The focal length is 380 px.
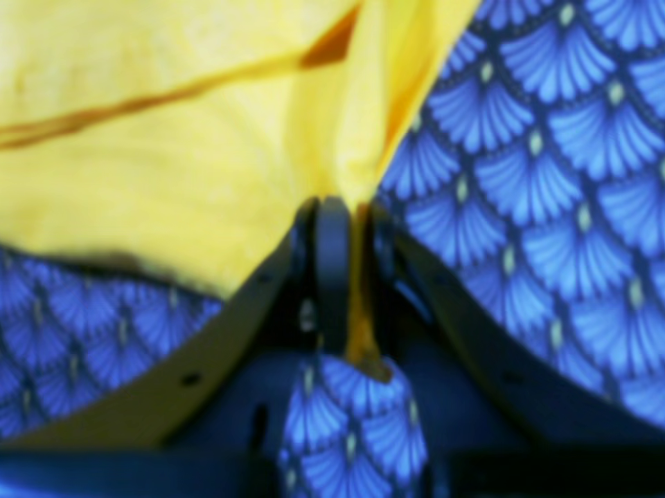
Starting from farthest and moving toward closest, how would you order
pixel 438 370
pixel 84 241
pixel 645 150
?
pixel 84 241
pixel 645 150
pixel 438 370

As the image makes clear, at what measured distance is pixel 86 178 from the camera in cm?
14.5

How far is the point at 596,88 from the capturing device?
11.5cm

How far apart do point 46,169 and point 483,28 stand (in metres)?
0.164

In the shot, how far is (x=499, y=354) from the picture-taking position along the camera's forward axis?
62 millimetres

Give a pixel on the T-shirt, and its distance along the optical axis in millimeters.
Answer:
[152,137], 138 millimeters

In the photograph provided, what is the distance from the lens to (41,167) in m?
0.149

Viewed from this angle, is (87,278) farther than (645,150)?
Yes

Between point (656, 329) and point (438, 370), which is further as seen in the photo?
point (656, 329)

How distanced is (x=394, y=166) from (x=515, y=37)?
0.186ft

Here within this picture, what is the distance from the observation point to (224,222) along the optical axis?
0.440 ft

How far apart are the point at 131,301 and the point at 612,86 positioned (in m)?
0.184

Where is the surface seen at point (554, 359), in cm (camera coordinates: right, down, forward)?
(7.4, 3.7, 12.2)

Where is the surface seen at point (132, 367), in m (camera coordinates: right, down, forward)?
(-0.079, 0.047, 0.156)

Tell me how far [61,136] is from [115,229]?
41 millimetres

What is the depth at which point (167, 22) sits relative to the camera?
0.133m

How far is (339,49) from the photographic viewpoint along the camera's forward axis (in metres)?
0.120

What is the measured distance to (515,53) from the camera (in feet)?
0.394
